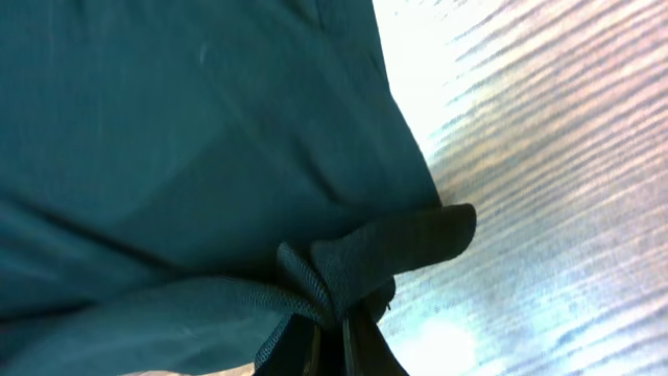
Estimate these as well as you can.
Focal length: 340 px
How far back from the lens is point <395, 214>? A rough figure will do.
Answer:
Approx. 19 cm
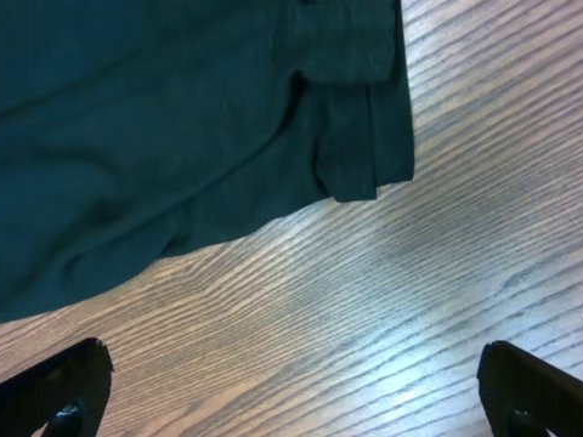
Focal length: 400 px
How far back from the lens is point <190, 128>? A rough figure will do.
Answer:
Approx. 24 cm
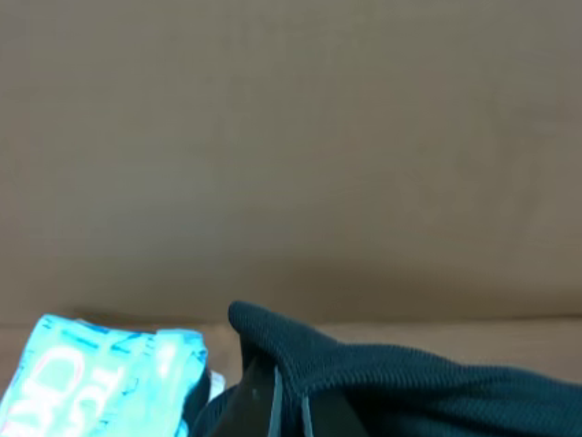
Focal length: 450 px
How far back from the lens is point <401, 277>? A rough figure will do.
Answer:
Approx. 67 cm
